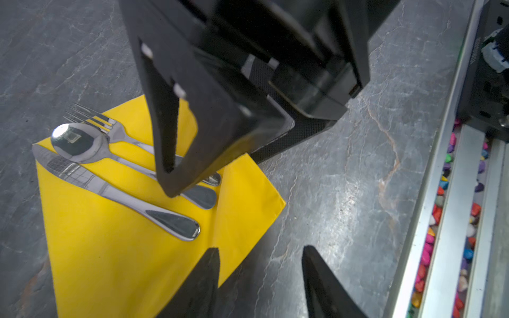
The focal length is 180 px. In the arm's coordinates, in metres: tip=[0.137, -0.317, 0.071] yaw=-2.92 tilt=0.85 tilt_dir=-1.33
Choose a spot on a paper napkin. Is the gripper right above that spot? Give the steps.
Paper napkin: pixel (115, 261)
Going straight down, the gripper lands at: (257, 250)
Error right in the image ≈ -0.117 m
Error up in the image ≈ -0.008 m
Image right, in the arm's axes = (cos(yaw), sin(yaw)) = (cos(-2.92), sin(-2.92)) = (-0.976, -0.220)
Image up, in the arm's axes = (-sin(yaw), cos(yaw)) = (0.220, -0.976)
Move = error right · image right + error up · image up = -0.117 · (-0.976, -0.220) + (-0.008) · (0.220, -0.976) = (0.112, 0.034) m
Target = tip + move = (0.137, -0.317) + (0.112, 0.034) = (0.249, -0.283) m
Distance to move = √(0.112² + 0.034²) = 0.117 m
Lined up (within 0.02 m)? 0.117 ≥ 0.02, so no
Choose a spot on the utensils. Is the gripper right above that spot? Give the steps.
Utensils: pixel (114, 192)
Going straight down, the gripper lands at: (257, 250)
Error right in the image ≈ -0.129 m
Error up in the image ≈ 0.045 m
Image right, in the arm's axes = (cos(yaw), sin(yaw)) = (cos(-2.92), sin(-2.92)) = (-0.976, -0.220)
Image up, in the arm's axes = (-sin(yaw), cos(yaw)) = (0.220, -0.976)
Move = error right · image right + error up · image up = -0.129 · (-0.976, -0.220) + 0.045 · (0.220, -0.976) = (0.136, -0.016) m
Target = tip + move = (0.137, -0.317) + (0.136, -0.016) = (0.273, -0.333) m
Distance to move = √(0.136² + (-0.016)²) = 0.137 m
Lined up (within 0.02 m)? 0.137 ≥ 0.02, so no
